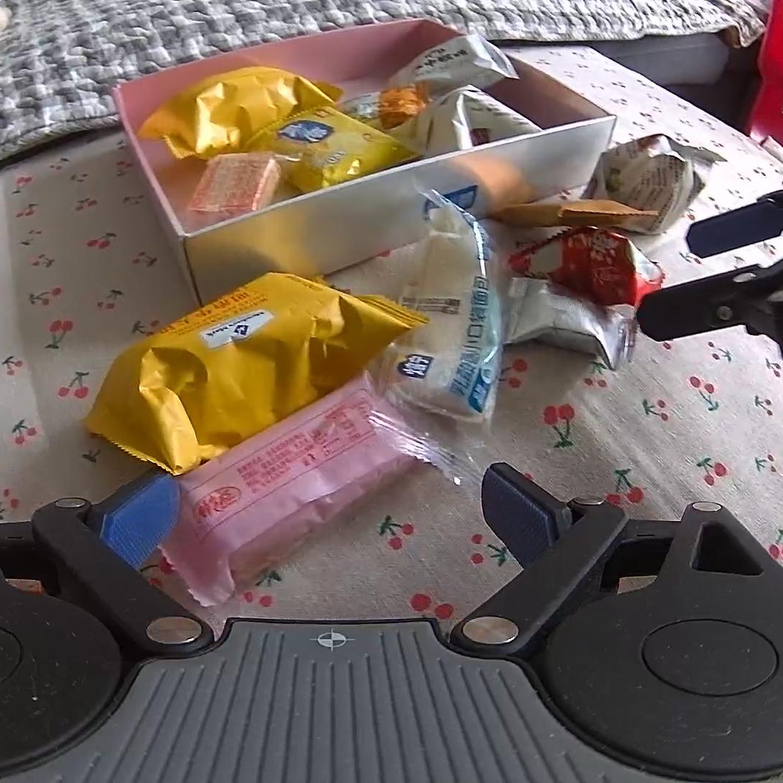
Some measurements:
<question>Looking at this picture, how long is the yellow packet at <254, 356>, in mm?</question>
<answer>97 mm</answer>
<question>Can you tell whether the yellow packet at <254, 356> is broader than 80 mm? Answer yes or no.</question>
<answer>no</answer>
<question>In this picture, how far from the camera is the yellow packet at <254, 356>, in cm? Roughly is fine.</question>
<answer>17 cm</answer>
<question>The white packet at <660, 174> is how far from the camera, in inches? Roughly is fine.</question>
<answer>9 in</answer>
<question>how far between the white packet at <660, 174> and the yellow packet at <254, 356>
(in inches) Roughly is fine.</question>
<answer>9 in</answer>
